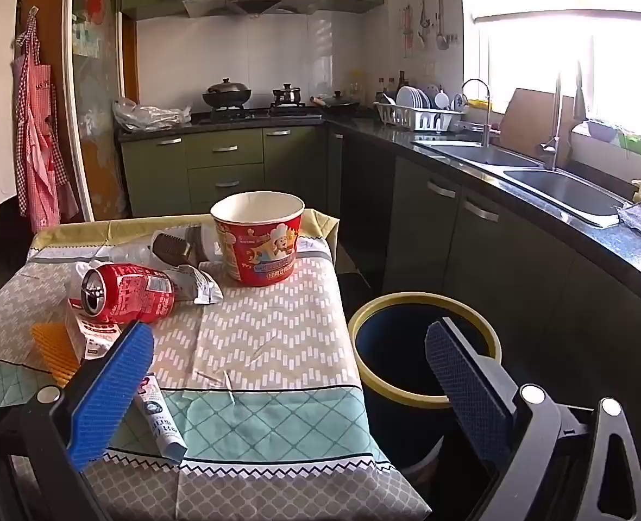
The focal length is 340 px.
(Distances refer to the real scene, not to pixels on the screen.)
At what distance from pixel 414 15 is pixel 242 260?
78.71 inches

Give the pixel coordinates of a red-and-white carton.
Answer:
(95, 333)

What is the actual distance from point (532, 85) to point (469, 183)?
854 millimetres

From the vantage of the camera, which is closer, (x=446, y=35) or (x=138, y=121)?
(x=446, y=35)

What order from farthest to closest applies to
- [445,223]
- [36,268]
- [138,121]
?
1. [138,121]
2. [445,223]
3. [36,268]

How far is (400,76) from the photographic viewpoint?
1793mm

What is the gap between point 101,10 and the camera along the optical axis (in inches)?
45.26

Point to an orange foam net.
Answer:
[55,350]

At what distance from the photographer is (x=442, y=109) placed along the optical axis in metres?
1.476

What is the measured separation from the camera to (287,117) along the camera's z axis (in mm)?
1880

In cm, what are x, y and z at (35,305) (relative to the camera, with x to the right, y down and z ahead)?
(-45.1, 8.4, 39.0)

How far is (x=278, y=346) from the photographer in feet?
1.251

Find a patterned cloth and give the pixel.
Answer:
(277, 325)

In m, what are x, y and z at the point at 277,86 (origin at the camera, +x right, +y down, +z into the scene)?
(-0.290, -1.261, 2.191)

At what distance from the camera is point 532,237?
61.4 centimetres

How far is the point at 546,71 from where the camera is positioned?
1.014m

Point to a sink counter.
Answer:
[538,184]

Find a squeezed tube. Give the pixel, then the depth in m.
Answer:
(161,418), 0.245 m

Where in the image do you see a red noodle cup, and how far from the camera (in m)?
(258, 236), 0.436 m

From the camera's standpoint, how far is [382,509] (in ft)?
0.713

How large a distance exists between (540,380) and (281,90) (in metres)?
2.068

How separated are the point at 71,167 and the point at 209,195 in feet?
2.989

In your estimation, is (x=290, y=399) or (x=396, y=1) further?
(x=396, y=1)
